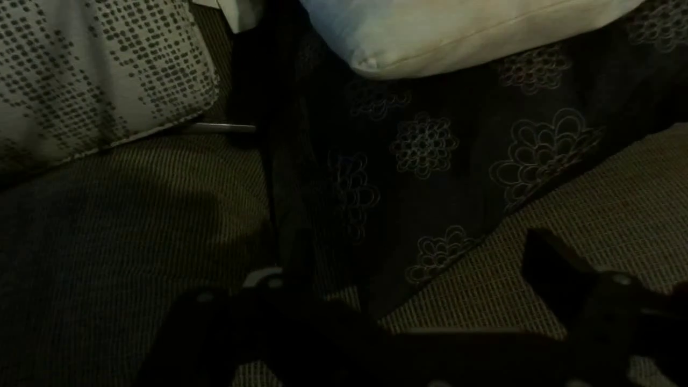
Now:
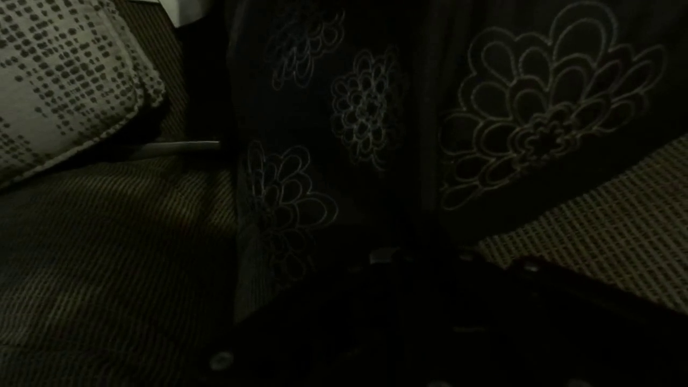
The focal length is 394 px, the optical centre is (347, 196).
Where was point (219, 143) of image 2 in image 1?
[255, 127]
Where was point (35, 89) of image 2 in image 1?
[142, 84]
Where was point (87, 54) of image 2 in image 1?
[185, 60]
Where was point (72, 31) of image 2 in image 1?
[176, 43]
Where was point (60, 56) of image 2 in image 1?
[166, 61]
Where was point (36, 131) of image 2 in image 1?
[134, 114]
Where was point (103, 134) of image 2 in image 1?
[182, 119]
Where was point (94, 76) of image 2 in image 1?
[188, 78]
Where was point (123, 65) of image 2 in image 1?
[208, 70]
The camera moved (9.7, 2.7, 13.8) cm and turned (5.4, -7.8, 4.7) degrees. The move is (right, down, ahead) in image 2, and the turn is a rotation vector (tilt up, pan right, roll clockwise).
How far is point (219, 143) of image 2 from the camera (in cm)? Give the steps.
Match in image 1: (255, 127)
Lens distortion: small
Corrected for the turn = (255, 127) rotated by (-5.4, 7.8, -4.7) degrees = (307, 171)
Parallax in x = 307 - 219 = 88 px
Pixels from centre = 307 - 347 = -40 px
Depth = (focal length * move right - pixels from centre * move ahead) / parallax = (394 * 9.7 - (-40) * 13.8) / 88 = (3821.8 - (-552)) / 88 = 4373.8 / 88 = 49.7 cm
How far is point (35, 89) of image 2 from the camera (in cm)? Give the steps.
Match in image 1: (142, 84)
Lens distortion: small
Corrected for the turn = (142, 84) rotated by (-5.4, 7.8, -4.7) degrees = (203, 142)
Parallax in x = 203 - 35 = 168 px
Pixels from centre = 203 - 347 = -144 px
Depth = (focal length * move right - pixels from centre * move ahead) / parallax = (394 * 9.7 - (-144) * 13.8) / 168 = (3821.8 - (-1987.2)) / 168 = 5809 / 168 = 34.6 cm
